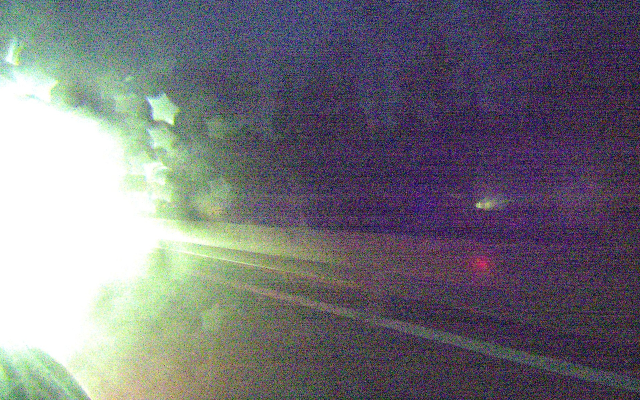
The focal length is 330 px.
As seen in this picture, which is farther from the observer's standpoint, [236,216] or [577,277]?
[236,216]

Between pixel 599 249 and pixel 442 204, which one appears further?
pixel 442 204

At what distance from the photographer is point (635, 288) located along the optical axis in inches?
137

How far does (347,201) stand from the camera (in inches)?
315

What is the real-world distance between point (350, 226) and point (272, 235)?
1.74m

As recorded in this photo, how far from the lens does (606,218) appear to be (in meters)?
4.60

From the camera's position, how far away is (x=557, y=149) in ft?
91.6

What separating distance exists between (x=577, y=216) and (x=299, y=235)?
4570 millimetres

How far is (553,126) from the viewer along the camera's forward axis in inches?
1090

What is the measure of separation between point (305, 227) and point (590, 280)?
178 inches

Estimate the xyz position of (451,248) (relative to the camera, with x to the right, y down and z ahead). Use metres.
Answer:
(1.94, 0.68, 4.71)

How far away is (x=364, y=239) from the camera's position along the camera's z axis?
18.6ft

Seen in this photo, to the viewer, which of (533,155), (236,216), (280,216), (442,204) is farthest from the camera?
(533,155)

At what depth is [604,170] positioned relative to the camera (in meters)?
25.7

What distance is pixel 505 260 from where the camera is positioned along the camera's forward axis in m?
4.32

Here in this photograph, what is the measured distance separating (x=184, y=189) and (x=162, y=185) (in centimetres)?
1041

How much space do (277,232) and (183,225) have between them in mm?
3967

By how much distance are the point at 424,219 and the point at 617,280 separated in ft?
10.9

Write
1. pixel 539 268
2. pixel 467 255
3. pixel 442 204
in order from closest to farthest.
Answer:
pixel 539 268, pixel 467 255, pixel 442 204

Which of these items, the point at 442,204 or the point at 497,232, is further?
the point at 442,204

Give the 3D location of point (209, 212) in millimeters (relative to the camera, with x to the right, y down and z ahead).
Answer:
(-3418, 435, 10782)

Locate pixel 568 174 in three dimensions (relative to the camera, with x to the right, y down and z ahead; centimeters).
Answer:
(2136, -198, 2803)

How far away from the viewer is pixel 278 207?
892cm
